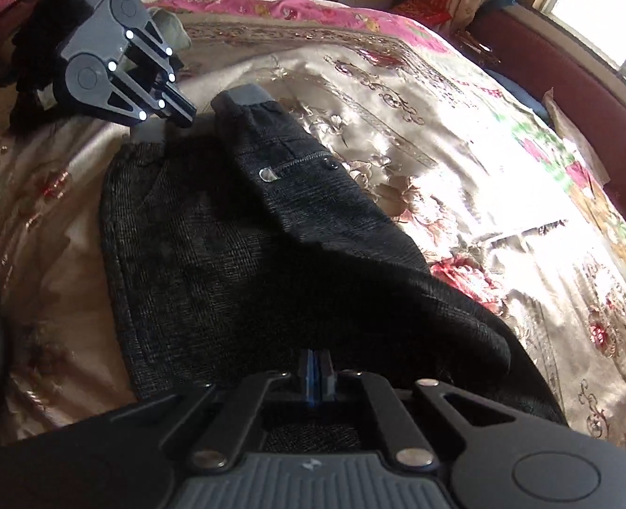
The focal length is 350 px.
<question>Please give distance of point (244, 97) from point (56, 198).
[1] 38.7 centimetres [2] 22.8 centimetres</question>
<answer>2</answer>
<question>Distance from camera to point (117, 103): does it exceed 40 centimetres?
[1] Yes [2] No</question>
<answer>2</answer>
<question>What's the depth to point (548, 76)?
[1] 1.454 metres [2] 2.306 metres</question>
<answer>1</answer>
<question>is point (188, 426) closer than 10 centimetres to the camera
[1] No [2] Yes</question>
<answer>2</answer>
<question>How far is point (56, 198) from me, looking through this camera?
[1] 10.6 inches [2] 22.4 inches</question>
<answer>1</answer>
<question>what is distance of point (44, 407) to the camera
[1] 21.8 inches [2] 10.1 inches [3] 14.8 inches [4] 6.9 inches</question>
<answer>4</answer>
